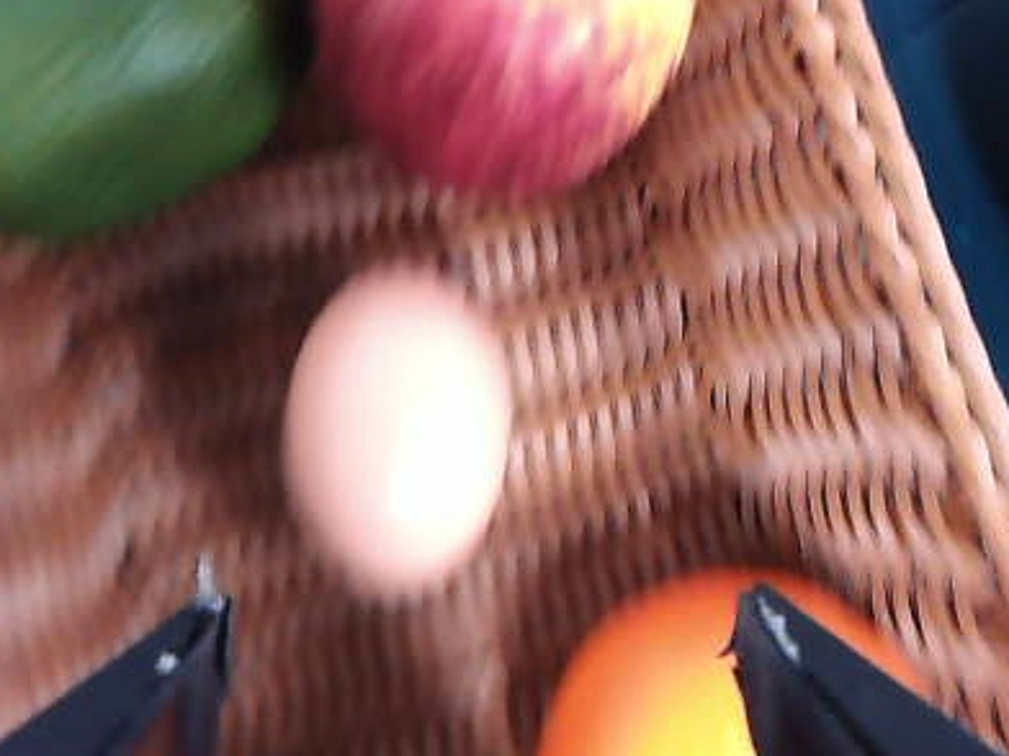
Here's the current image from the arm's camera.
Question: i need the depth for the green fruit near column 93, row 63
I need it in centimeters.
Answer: The camera is 20.0 cm from the green fruit near column 93, row 63.

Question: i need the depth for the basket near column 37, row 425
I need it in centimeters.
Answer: The camera is 23.2 cm from the basket near column 37, row 425.

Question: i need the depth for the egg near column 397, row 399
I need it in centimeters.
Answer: The camera is 21.1 cm from the egg near column 397, row 399.

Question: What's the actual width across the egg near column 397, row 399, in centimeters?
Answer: It's about 4.3 cm across.

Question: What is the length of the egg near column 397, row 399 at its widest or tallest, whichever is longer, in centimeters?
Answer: I'd put the egg near column 397, row 399 at 6.3 cm.

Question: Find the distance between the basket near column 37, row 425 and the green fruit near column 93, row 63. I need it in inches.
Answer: Approximately 2.9 in.

